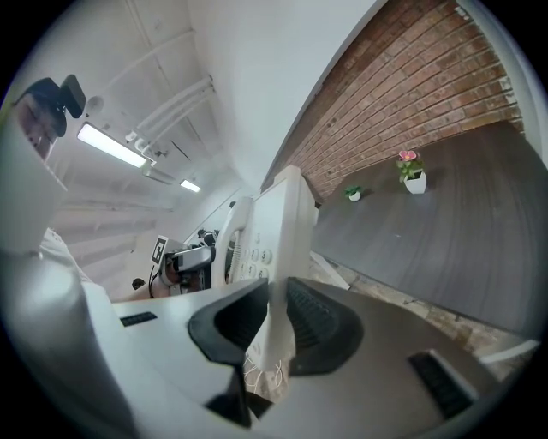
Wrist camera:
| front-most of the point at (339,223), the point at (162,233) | point at (339,223) |
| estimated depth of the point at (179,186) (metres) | 3.5 |
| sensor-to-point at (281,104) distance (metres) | 0.9 |
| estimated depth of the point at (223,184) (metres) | 4.4 |
